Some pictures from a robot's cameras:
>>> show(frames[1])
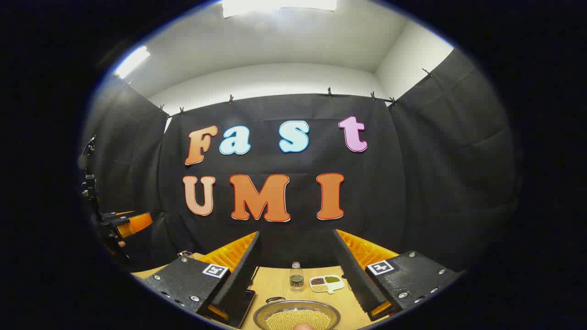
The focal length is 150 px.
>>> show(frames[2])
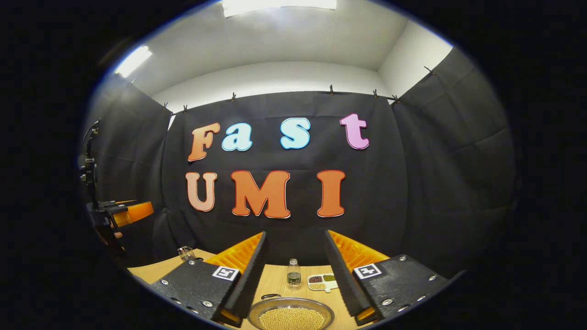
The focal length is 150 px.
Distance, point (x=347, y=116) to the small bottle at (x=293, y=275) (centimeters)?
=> 104.3
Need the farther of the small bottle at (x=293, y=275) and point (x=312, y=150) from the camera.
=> point (x=312, y=150)
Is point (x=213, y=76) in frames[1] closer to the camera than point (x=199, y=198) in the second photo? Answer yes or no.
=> No
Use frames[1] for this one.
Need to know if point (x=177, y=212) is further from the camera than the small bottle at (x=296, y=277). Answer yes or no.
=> Yes
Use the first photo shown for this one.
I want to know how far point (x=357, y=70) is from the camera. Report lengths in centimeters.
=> 162.6
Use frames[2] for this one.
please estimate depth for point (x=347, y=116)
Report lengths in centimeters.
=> 88.1
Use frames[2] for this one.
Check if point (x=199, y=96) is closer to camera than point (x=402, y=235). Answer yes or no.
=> No
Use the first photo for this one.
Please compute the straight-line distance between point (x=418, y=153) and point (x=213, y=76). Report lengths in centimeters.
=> 237.9
